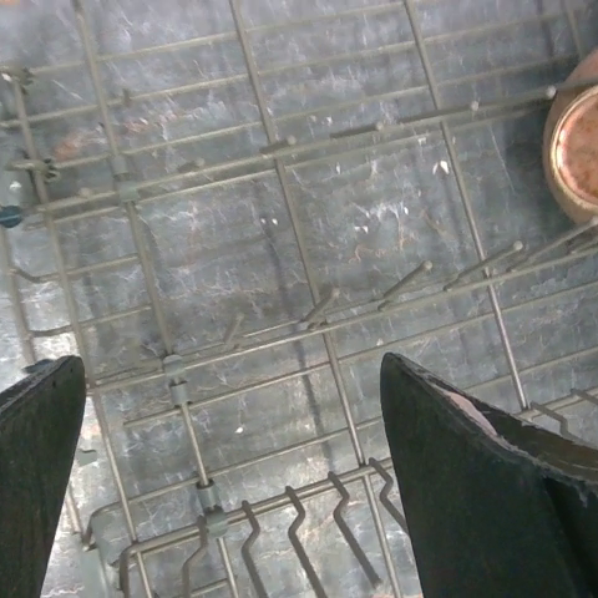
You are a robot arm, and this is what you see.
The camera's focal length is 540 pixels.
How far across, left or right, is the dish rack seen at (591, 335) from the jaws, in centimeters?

25.1 centimeters right

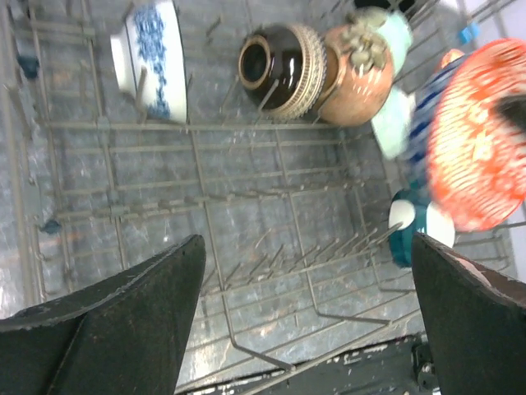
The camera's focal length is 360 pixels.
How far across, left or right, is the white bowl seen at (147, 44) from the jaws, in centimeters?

13.7 centimeters left

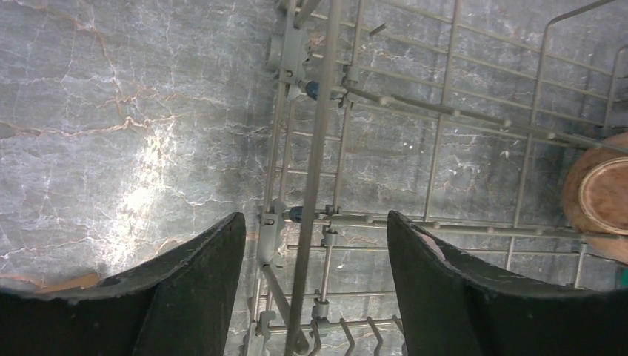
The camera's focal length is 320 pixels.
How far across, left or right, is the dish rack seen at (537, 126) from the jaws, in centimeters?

24.9 centimeters right

